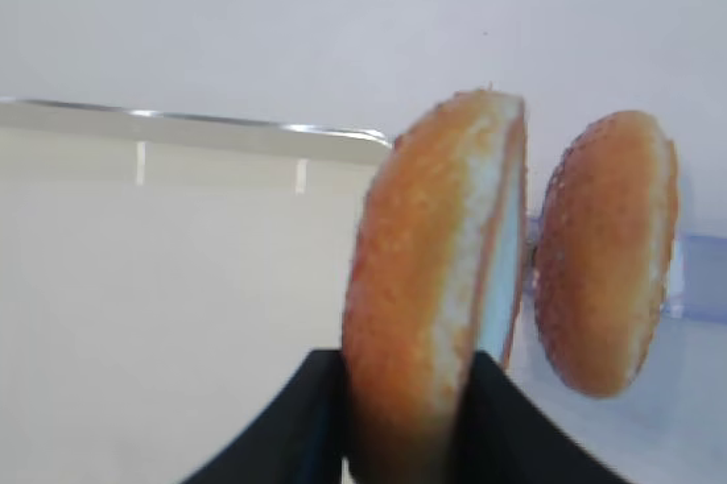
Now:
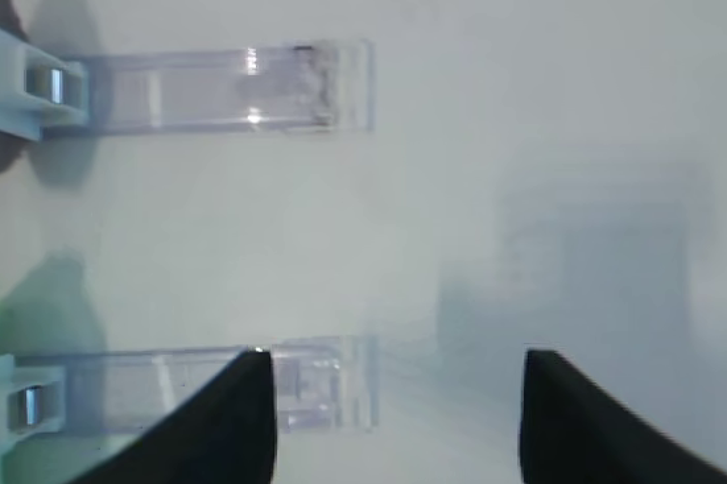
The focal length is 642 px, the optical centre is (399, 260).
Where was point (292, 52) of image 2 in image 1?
out of view
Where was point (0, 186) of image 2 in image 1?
out of view
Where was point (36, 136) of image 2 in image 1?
out of view
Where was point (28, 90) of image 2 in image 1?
out of view
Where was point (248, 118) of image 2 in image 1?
out of view
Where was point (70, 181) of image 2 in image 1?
out of view
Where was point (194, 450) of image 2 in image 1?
on the gripper
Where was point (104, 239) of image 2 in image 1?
out of view
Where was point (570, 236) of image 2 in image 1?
out of view
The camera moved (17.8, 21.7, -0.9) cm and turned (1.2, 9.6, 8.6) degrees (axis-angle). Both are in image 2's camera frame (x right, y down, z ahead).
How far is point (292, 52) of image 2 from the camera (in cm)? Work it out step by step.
In image 1: out of view, so can't triangulate
Depth ≈ 27.0 cm
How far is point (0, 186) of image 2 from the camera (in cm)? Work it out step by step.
In image 1: out of view, so can't triangulate
Depth ≈ 27.4 cm
